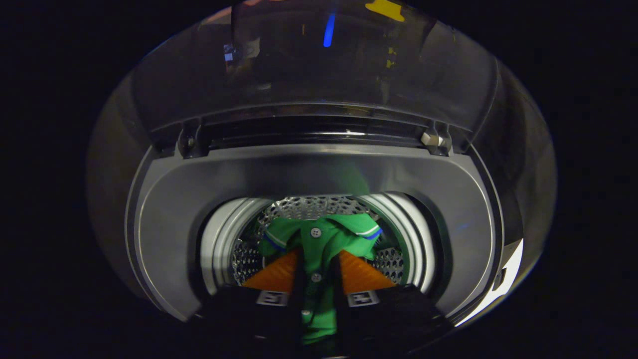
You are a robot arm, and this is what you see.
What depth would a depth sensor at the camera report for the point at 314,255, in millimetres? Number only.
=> 125
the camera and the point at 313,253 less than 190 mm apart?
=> yep
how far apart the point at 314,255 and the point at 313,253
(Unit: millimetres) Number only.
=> 2
